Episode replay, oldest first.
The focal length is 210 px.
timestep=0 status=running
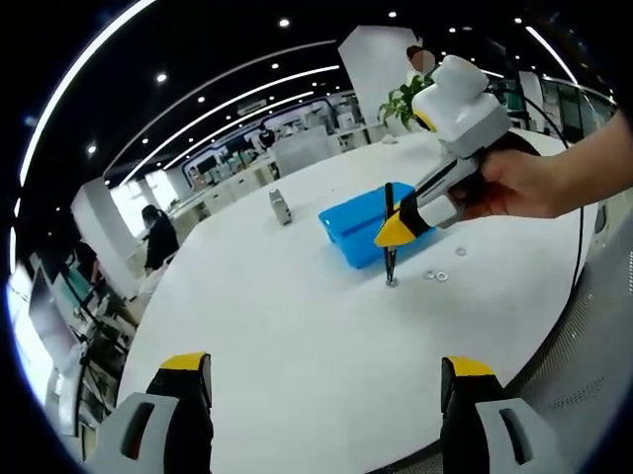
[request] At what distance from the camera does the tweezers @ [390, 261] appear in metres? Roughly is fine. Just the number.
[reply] 0.2
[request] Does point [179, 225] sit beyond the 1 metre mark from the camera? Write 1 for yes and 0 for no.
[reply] 1
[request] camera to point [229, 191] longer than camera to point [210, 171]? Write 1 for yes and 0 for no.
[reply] 0
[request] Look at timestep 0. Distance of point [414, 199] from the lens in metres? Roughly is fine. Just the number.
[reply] 0.2
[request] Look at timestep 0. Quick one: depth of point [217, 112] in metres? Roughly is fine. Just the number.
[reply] 3.4
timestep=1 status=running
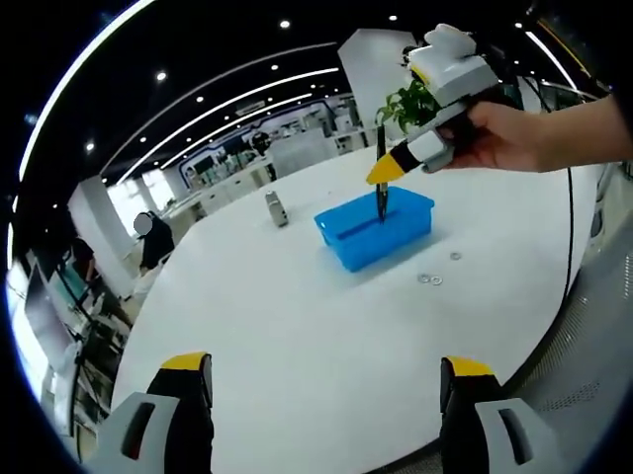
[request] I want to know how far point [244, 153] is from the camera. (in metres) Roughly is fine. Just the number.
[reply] 4.2
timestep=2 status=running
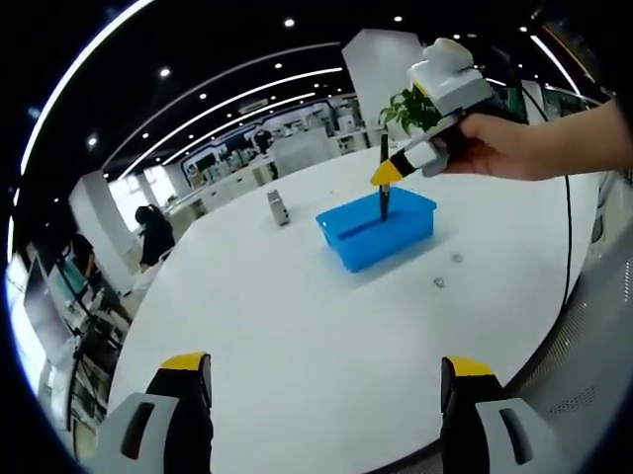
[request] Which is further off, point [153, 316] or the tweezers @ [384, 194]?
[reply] point [153, 316]
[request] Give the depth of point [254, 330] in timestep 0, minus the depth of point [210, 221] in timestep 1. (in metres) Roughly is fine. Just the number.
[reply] -0.6
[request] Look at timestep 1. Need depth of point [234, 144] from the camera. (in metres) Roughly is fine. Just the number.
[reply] 4.2
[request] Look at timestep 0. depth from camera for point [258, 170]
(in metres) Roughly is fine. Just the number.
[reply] 2.5
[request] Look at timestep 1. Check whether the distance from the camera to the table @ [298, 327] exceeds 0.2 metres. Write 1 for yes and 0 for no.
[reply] 1
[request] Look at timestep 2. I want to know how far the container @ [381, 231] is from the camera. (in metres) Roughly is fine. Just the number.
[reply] 0.3
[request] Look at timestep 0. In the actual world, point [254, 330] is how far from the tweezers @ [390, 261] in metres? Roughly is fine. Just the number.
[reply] 0.2
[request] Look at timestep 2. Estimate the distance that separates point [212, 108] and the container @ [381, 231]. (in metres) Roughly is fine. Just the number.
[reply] 4.7
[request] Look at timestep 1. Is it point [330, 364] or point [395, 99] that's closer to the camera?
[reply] point [330, 364]
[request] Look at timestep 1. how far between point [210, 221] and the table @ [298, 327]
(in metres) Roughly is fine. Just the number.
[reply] 0.8
